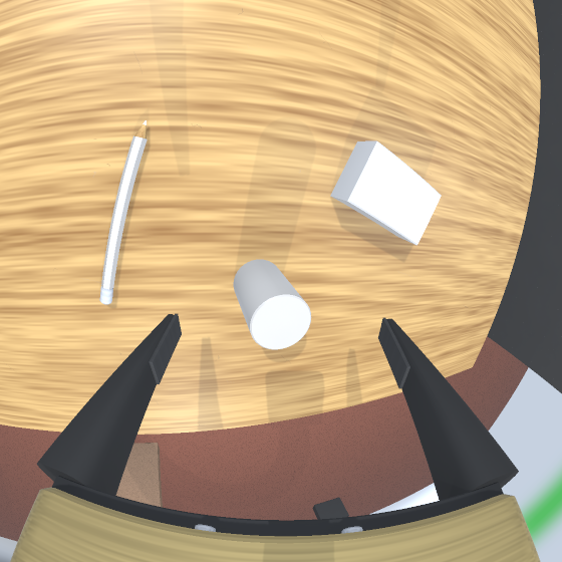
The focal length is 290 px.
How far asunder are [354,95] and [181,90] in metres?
0.116

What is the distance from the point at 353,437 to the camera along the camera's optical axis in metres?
2.025

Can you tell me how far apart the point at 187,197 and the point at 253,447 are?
75.66 inches

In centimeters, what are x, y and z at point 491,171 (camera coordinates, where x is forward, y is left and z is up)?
(23.5, -22.1, 11.5)

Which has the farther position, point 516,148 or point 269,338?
point 516,148

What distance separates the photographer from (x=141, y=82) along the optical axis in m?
0.130

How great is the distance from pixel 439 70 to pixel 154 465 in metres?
1.856

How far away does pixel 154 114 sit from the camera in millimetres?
141

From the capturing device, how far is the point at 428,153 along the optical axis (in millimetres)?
205

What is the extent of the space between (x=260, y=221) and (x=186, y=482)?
2.242 meters

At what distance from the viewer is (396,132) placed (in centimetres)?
19.0

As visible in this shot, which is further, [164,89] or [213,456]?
[213,456]

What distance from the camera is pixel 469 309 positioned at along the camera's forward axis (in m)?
0.307

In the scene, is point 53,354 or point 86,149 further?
point 53,354

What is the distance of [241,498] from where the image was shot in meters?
1.996

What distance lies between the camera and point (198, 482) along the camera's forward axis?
1731 millimetres

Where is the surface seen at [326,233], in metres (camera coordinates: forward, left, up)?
(0.207, -0.033, 0.034)

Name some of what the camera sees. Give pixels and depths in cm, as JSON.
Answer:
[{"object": "pencil", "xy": [121, 213], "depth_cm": 15.1}, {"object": "cylinder", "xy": [271, 305], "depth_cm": 14.9}, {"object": "block", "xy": [386, 191], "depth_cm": 17.8}]
